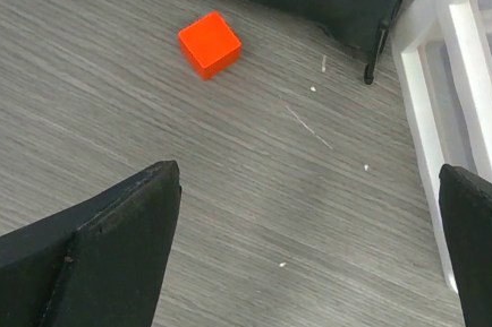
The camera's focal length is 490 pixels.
the orange block width	2.8 centimetres
measured depth of the orange block	26.0 centimetres
